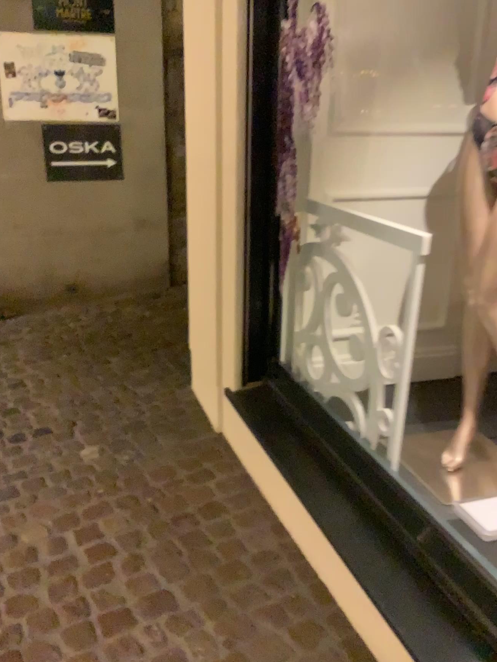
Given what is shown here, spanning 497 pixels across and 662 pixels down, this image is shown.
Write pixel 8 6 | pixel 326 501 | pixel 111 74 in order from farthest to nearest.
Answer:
pixel 111 74 > pixel 8 6 > pixel 326 501

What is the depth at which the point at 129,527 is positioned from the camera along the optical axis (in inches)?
84.6

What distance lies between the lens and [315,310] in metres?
2.39

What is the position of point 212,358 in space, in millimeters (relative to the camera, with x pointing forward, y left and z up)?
(2746, 163, -123)

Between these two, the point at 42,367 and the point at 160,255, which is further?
the point at 160,255

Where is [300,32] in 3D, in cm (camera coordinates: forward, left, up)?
(200, -17, 98)

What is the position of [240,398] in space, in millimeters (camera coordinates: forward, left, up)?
(2494, 32, -273)

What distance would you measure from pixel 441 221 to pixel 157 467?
59.2 inches

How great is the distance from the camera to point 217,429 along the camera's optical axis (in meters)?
2.79

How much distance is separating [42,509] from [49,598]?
19.0 inches

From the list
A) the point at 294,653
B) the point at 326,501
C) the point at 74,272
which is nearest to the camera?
the point at 294,653

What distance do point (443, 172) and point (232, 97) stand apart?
0.86 metres

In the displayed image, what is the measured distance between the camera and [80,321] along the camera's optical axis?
435cm

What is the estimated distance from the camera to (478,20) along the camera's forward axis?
2.22m

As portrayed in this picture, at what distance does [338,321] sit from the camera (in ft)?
7.67

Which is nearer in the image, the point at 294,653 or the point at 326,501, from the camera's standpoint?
the point at 294,653

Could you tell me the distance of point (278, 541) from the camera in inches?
80.5

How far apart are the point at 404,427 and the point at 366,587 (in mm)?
1384

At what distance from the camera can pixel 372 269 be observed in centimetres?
243

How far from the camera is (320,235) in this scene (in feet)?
7.06

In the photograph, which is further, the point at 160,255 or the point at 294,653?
the point at 160,255

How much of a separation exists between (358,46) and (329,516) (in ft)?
5.13

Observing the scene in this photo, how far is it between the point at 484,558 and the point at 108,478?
1.44m
